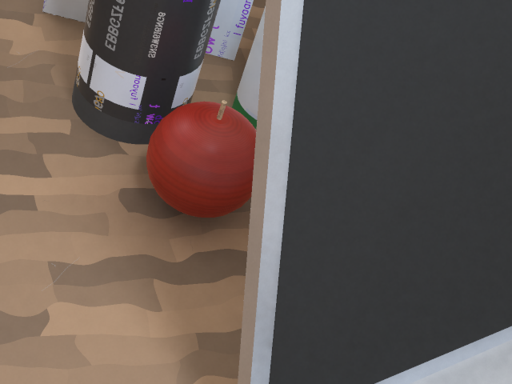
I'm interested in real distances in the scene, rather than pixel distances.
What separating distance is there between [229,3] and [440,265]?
239 mm

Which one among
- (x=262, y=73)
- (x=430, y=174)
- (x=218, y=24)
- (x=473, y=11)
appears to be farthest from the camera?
(x=218, y=24)

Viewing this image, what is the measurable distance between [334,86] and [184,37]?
161 mm

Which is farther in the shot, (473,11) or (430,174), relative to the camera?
(430,174)

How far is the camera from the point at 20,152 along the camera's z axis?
1.502 feet

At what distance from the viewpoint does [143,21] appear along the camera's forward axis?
434mm

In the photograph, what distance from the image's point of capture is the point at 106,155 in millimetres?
474

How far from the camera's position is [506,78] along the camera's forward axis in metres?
0.358

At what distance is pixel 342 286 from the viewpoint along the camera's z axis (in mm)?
348

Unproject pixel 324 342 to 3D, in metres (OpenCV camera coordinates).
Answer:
(0.027, 0.060, 0.354)

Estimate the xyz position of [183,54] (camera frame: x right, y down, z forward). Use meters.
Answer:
(-0.037, -0.070, 0.455)

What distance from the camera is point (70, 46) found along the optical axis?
536 mm

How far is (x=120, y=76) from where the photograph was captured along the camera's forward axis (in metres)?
0.458

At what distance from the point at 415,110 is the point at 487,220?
0.267ft

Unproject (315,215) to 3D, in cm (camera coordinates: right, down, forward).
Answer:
(2.2, 0.9, 32.3)

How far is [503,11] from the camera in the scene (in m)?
0.342

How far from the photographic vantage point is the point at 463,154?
1.184ft

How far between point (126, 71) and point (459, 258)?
0.191m

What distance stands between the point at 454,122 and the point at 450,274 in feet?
0.241

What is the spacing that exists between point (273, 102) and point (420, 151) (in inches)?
3.13

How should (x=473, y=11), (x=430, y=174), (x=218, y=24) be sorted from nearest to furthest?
(x=473, y=11) < (x=430, y=174) < (x=218, y=24)

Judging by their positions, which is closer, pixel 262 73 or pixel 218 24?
pixel 262 73
